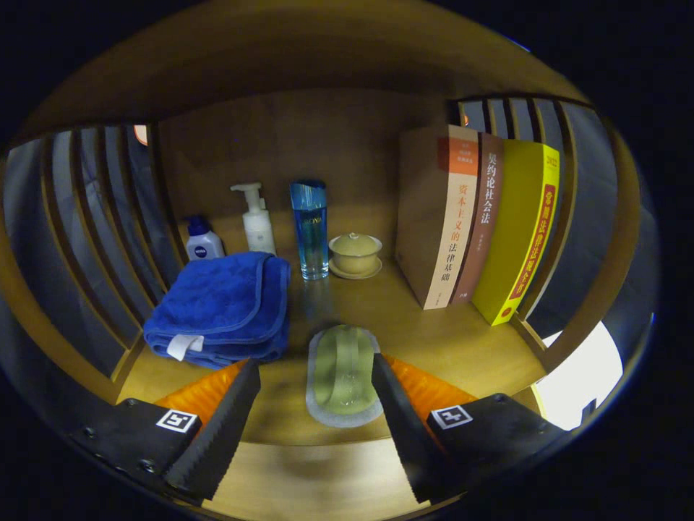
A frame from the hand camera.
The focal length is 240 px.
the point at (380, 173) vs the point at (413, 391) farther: point at (380, 173)
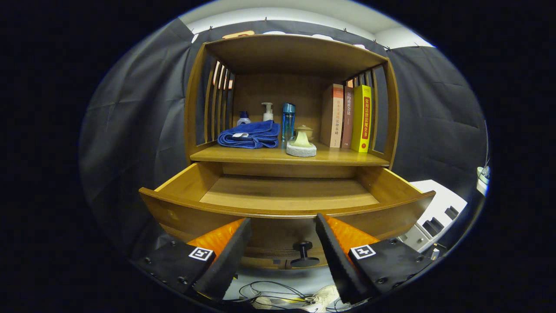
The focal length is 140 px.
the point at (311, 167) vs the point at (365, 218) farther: point at (311, 167)
